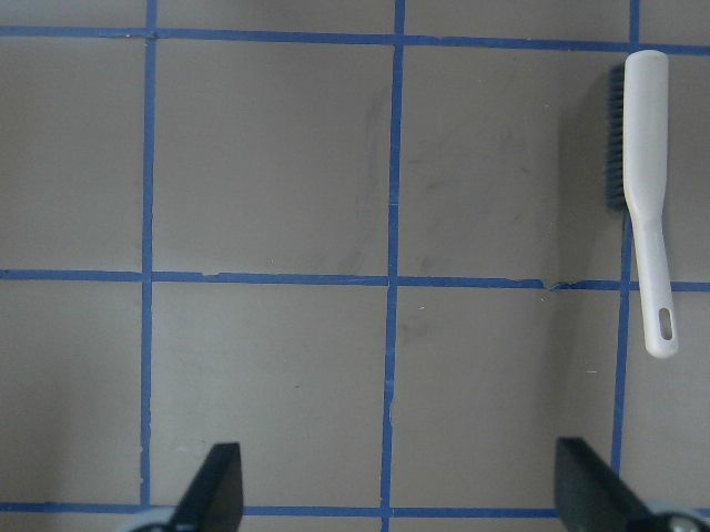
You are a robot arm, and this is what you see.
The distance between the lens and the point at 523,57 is 50 cm.
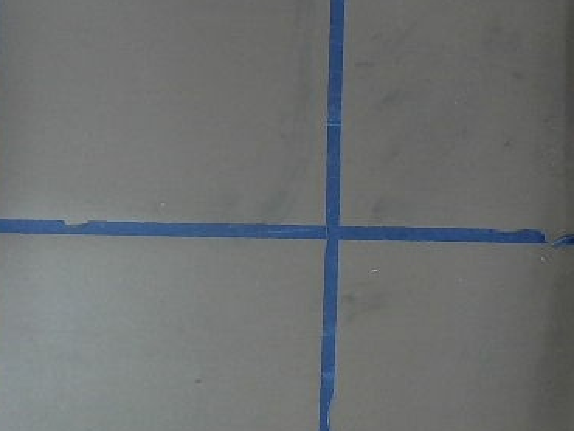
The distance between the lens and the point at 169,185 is 50 cm.
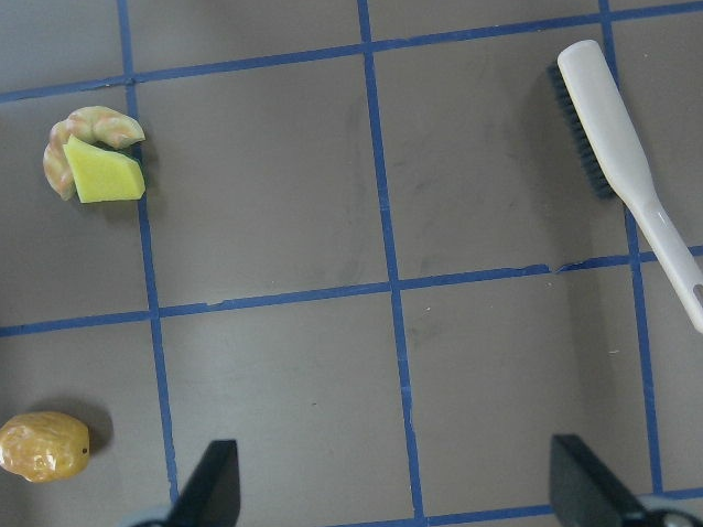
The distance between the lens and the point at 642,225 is 44 cm.
